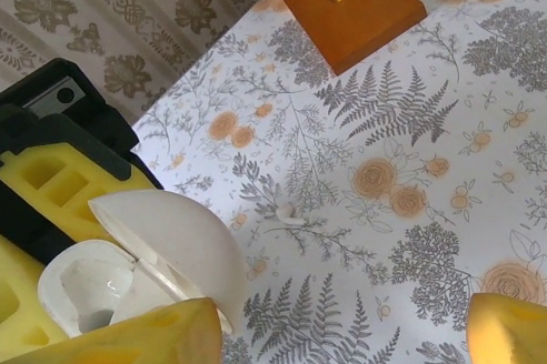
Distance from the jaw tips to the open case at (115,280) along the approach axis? Something like 0.5 inches.
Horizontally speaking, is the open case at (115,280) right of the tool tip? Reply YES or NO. NO
